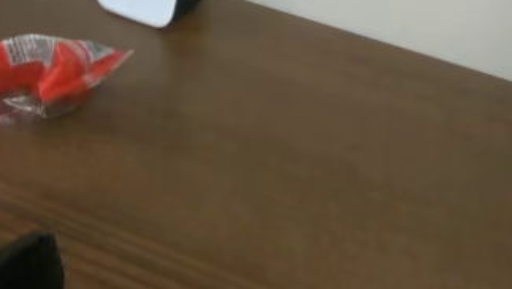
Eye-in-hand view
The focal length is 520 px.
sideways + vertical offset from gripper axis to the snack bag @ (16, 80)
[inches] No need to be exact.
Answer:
Left 8 inches, then down 3 inches.
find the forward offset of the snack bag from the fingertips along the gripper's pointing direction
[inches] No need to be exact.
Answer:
9 inches.
